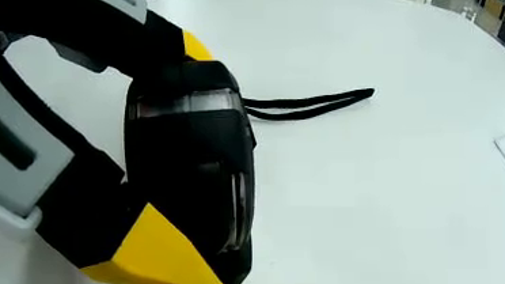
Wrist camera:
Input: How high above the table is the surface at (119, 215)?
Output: around 74 millimetres
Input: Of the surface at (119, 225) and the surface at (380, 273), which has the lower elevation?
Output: the surface at (380, 273)
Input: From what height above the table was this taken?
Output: around 136 millimetres
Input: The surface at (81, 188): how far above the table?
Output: around 82 millimetres
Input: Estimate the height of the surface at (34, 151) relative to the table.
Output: around 95 millimetres
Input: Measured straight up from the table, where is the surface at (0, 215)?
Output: around 92 millimetres
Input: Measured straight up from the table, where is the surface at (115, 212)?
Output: around 75 millimetres
